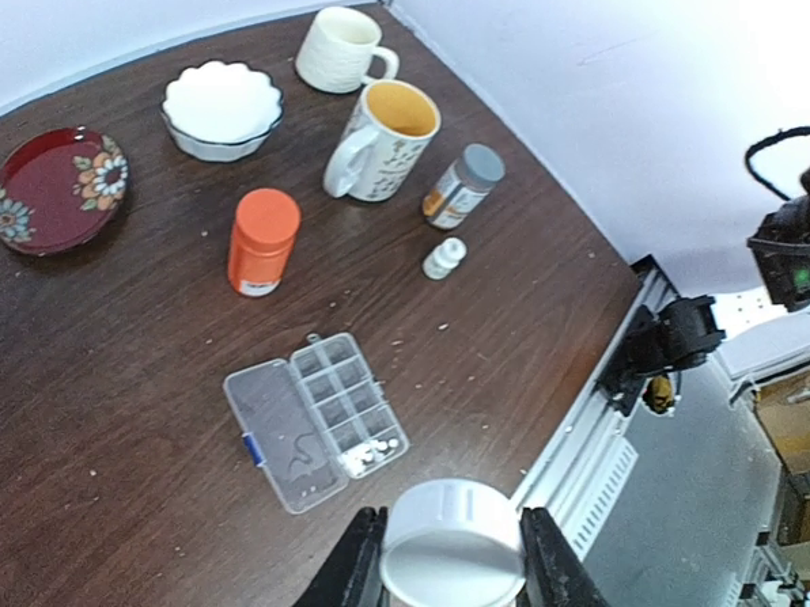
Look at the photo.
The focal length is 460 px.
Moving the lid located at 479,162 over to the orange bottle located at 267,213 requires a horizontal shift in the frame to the left.
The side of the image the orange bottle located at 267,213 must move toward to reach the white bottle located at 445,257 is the right.
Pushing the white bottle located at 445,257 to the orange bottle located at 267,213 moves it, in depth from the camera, closer
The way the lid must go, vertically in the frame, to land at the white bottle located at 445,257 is down.
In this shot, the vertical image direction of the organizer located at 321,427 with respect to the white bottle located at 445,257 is down.
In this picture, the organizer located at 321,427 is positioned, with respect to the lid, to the left.
